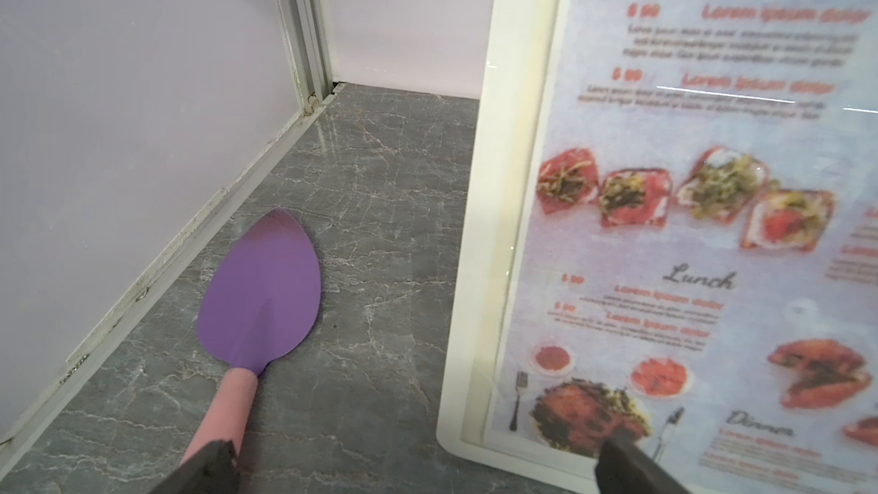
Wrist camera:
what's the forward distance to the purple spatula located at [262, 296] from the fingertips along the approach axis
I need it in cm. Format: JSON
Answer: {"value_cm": 13}
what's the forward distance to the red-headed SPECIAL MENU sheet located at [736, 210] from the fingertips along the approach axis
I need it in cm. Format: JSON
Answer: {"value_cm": 3}
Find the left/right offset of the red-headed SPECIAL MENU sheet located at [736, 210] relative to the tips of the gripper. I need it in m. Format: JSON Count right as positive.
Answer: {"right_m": 0.09}
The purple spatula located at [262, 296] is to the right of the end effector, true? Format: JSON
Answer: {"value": false}
